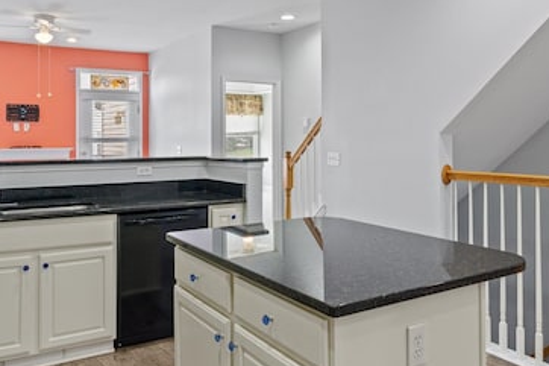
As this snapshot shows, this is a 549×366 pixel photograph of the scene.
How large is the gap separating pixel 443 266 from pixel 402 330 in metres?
0.29

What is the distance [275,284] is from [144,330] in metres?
2.15

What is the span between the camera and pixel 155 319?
349 cm

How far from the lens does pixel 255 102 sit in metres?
6.90

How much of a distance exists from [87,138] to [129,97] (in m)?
0.87

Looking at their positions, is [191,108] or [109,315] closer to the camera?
[109,315]

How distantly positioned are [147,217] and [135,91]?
5.08 m

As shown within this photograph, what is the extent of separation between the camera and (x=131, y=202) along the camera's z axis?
3677mm

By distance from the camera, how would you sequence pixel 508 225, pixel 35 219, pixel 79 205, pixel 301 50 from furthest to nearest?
pixel 301 50, pixel 508 225, pixel 79 205, pixel 35 219

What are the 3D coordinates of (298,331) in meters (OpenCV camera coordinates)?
(0.07, 0.42, 1.54)

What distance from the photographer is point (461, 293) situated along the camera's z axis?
1661 millimetres

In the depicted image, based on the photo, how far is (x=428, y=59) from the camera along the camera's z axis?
3299 millimetres

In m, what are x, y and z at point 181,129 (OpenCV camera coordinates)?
(-1.21, -0.69, 6.92)

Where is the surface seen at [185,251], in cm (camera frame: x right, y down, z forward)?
(-36, 27, 220)

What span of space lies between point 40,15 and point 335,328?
5.34m

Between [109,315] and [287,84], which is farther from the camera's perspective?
[287,84]

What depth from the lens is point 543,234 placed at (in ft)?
14.3

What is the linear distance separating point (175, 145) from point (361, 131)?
12.5 feet

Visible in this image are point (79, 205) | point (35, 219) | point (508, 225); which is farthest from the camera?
point (508, 225)

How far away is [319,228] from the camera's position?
2.38 m

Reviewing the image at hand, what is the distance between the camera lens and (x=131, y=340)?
3.41 m

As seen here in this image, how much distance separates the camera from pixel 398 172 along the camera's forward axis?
11.7ft
